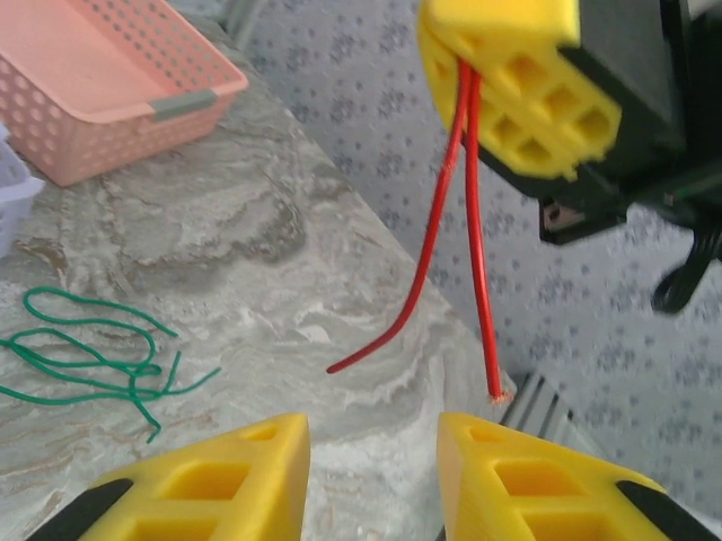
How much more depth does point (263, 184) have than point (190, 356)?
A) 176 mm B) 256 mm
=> A)
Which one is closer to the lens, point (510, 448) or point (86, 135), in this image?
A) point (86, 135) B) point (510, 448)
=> B)
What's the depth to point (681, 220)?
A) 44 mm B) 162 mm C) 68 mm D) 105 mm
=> B)
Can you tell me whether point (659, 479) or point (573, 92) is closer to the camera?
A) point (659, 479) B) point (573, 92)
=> B)
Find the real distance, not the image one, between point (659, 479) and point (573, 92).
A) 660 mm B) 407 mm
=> A)
